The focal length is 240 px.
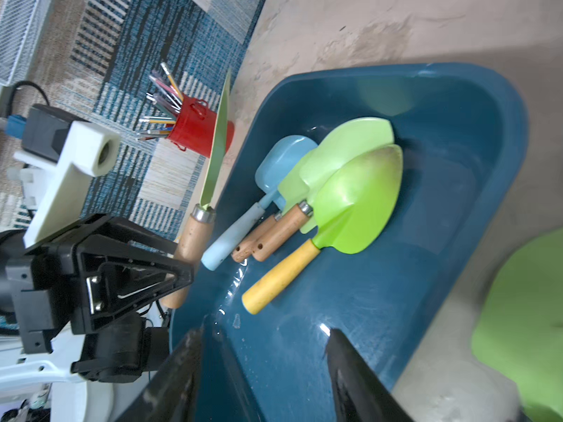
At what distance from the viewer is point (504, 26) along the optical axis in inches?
7.62

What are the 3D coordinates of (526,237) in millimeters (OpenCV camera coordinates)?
(150, 15, 157)

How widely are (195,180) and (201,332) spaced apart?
0.44 metres

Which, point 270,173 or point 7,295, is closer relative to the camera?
point 7,295

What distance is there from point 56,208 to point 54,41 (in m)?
0.51

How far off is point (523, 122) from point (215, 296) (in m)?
0.35

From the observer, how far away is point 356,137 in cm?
23.5

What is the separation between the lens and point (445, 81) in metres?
0.14

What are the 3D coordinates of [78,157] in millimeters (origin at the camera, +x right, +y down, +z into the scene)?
(-139, -34, 152)

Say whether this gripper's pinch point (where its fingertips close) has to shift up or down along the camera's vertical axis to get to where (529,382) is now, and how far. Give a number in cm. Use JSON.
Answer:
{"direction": "down", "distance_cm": 3.1}

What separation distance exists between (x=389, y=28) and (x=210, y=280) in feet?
1.20

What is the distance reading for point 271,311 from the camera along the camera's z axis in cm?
29.1

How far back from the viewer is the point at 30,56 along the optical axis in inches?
15.27

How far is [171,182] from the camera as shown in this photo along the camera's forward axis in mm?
636

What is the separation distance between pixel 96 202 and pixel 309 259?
0.57 metres

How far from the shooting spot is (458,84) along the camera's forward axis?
13.8 cm

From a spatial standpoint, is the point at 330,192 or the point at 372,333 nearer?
the point at 372,333

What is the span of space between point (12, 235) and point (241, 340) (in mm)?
257

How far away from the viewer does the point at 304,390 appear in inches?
9.12

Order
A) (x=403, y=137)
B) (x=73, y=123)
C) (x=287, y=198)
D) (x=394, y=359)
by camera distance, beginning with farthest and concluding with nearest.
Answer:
(x=287, y=198) > (x=403, y=137) > (x=73, y=123) > (x=394, y=359)

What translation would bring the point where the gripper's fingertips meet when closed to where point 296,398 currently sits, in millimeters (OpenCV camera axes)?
(20, 122, 140)

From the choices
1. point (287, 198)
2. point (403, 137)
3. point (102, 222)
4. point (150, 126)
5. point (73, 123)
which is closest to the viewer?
point (73, 123)

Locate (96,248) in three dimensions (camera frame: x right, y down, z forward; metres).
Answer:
(-0.131, 0.025, 0.158)

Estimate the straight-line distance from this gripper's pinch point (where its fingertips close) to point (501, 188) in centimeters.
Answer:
12.0

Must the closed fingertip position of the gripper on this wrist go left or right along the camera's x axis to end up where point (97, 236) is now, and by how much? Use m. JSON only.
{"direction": "left", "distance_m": 0.129}

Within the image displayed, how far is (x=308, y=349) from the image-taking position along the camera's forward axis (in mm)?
241

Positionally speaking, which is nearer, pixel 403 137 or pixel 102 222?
pixel 102 222
